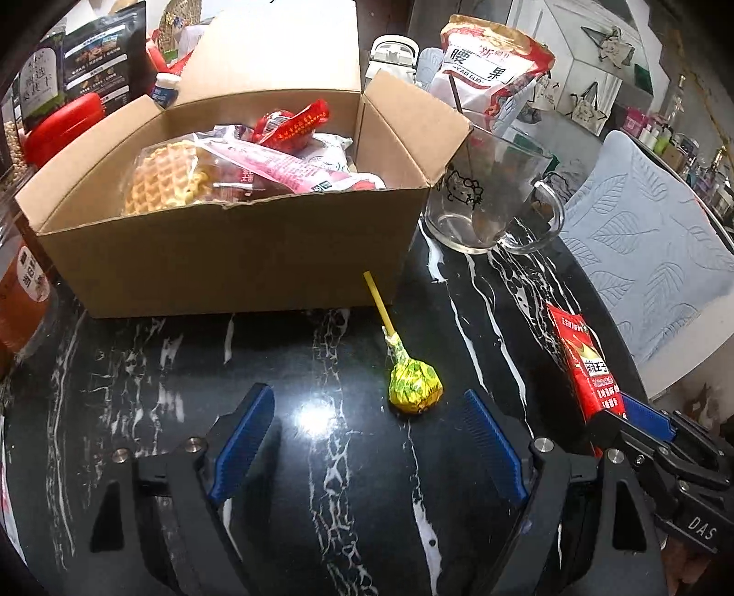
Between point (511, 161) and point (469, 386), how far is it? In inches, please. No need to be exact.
About 6 inches apart.
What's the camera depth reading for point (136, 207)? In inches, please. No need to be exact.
Close to 6 inches.
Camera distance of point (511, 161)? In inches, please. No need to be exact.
6 inches from the camera.
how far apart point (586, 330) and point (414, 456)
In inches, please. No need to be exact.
About 6 inches, straight-line.
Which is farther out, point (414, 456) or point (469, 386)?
I think point (469, 386).
